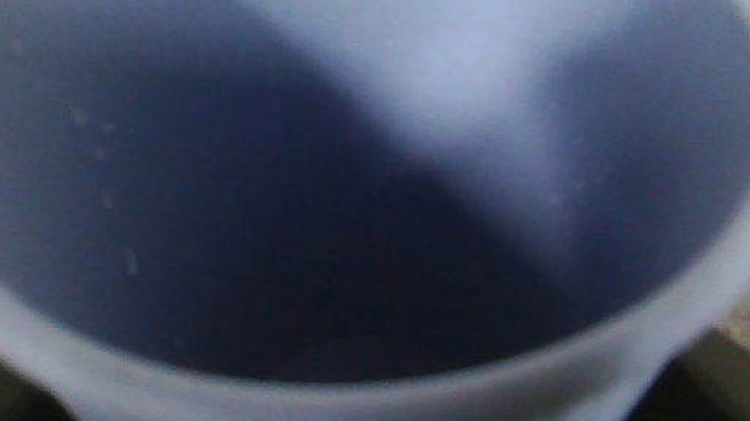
From the fingertips, the distance to the light blue cup located at (337, 156) comes to 2.5cm.
